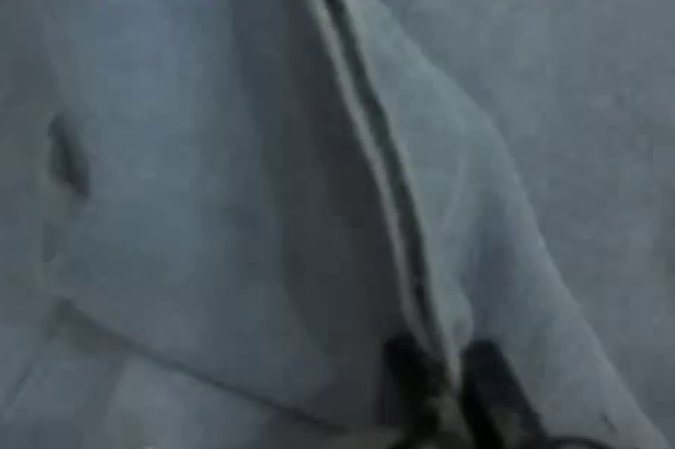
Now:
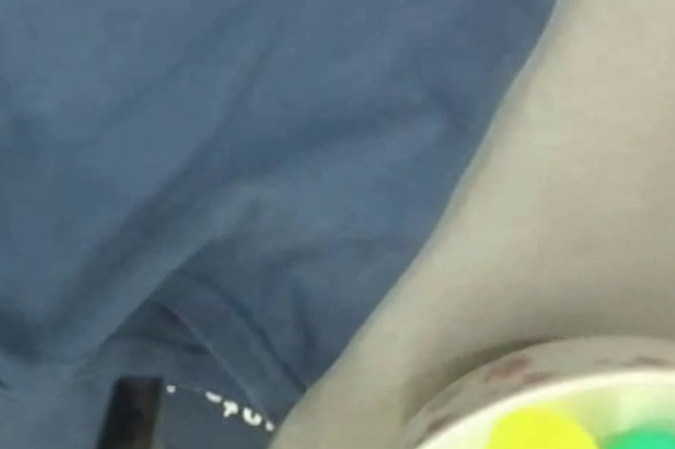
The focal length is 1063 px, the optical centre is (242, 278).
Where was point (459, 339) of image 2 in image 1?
out of view
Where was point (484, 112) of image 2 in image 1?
out of view
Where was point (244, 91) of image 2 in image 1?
out of view
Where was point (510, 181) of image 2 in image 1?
out of view
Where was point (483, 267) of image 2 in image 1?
out of view
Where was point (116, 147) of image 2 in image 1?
out of view
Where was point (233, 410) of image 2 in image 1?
out of view
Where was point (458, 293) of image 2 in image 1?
out of view
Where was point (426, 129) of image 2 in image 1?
out of view
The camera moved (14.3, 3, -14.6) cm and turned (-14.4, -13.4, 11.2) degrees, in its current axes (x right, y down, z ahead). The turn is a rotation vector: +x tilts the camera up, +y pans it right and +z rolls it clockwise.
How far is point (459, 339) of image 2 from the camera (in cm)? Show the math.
Same point in image 1: out of view, so can't triangulate
Depth by eye: about 37.1 cm
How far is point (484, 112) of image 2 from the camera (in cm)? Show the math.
Same point in image 1: out of view, so can't triangulate
Depth by eye: about 31.2 cm
